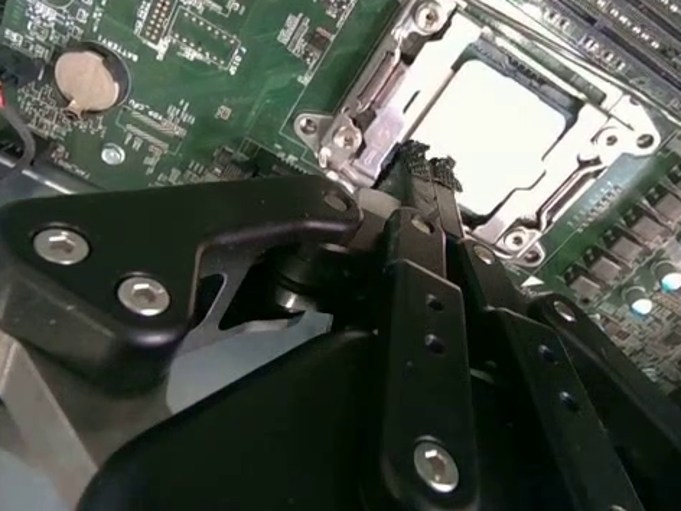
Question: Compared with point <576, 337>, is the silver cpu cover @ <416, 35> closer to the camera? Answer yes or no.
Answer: No

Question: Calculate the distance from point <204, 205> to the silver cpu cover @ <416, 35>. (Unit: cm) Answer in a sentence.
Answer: The distance separating point <204, 205> and the silver cpu cover @ <416, 35> is roughly 9.8 cm.

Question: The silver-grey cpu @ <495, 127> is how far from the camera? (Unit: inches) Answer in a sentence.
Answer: From the viewpoint of this photo, the silver-grey cpu @ <495, 127> is 6.7 in away.

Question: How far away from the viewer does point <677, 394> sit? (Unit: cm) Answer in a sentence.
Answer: The camera sees point <677, 394> at a depth of 23.9 cm.

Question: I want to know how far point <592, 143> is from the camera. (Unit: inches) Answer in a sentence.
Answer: From the lens, point <592, 143> is about 6.9 in away.

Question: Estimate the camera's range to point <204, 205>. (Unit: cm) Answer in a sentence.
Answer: Point <204, 205> is at a depth of 9.2 cm.

